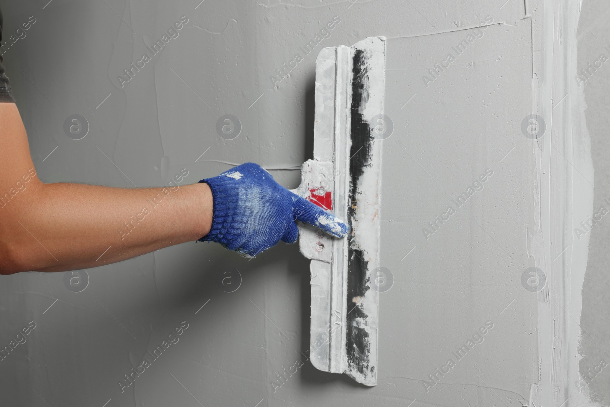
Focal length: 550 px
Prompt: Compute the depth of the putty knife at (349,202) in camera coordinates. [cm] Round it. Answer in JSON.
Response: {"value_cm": 75}

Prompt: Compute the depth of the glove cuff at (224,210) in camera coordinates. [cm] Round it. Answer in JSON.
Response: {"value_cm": 68}

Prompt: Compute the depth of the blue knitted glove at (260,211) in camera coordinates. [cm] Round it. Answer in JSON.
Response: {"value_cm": 70}

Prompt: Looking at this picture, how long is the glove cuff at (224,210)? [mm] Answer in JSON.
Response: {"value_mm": 88}

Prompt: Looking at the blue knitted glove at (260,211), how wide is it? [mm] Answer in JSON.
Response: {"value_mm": 109}

